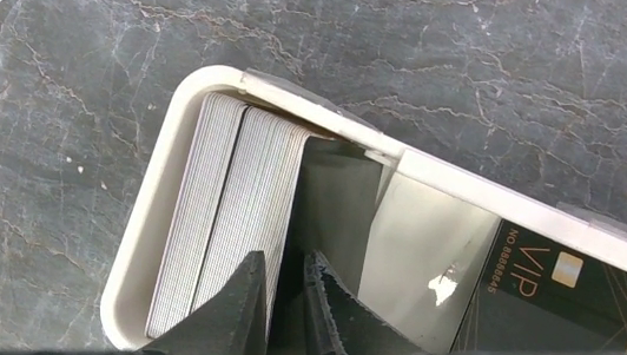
Along the camera's viewing axis, the surface at (348, 300) is 4.1 inches out.
Along the camera's viewing axis, the surface at (265, 138) is 6.1 inches out.
Along the camera's viewing axis, the surface at (106, 43) is 8.7 inches out.
